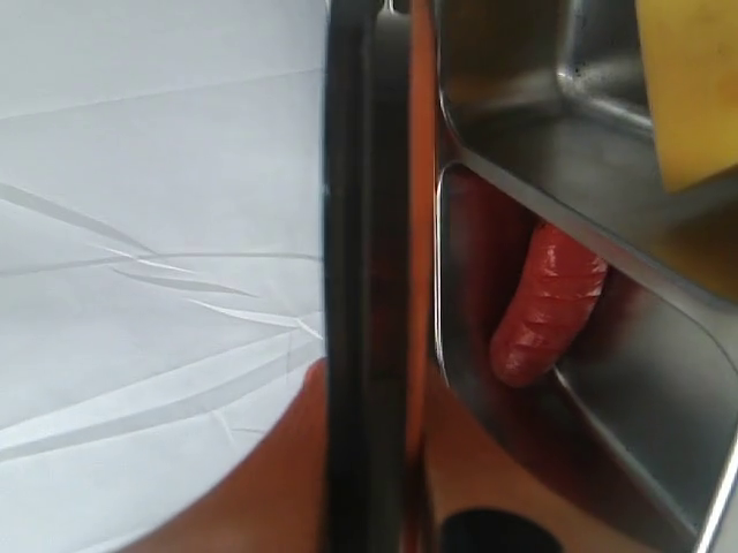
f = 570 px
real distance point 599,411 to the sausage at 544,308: 0.058 m
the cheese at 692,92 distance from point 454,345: 0.154 m
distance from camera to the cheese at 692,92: 0.115 m
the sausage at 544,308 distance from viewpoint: 0.208 m
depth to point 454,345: 0.248 m
